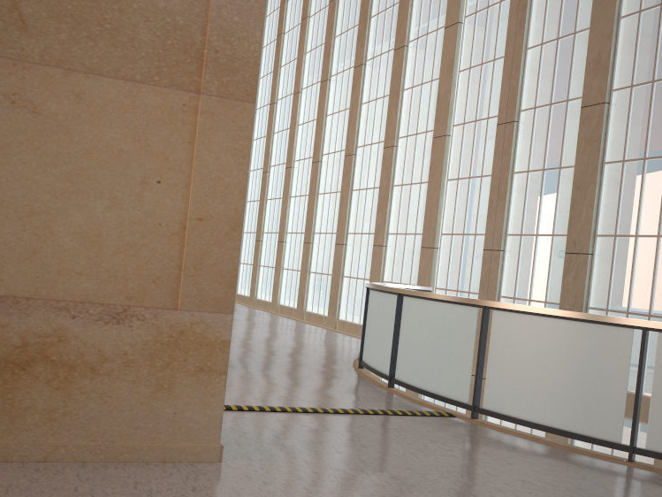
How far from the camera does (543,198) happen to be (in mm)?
20207

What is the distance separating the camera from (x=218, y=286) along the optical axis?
24.7 ft

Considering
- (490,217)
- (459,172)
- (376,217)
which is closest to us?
(490,217)

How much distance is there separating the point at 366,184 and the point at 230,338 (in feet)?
73.0

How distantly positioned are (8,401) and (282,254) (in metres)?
29.6

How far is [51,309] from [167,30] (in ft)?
9.16

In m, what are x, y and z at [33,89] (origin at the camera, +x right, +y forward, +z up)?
(-2.63, 6.84, 1.40)

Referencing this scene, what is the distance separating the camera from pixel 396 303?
45.5 ft

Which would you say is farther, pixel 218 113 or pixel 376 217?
pixel 376 217

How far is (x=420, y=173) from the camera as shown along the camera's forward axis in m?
26.0

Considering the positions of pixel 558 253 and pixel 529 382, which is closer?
pixel 529 382

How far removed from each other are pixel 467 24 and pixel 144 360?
19.8m

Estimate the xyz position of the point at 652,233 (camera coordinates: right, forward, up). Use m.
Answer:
(6.80, 16.87, 0.30)

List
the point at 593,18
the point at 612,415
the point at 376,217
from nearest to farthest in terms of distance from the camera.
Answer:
the point at 612,415, the point at 593,18, the point at 376,217

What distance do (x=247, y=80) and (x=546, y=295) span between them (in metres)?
13.8

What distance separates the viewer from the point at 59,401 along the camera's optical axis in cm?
695

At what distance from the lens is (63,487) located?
6.22 metres

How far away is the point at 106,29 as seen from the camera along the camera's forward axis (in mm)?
7087

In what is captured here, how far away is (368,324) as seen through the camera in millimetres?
15541

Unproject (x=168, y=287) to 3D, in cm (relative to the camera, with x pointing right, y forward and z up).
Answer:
(-155, 737, -37)

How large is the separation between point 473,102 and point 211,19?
17142mm

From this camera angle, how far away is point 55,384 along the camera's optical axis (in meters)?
6.93
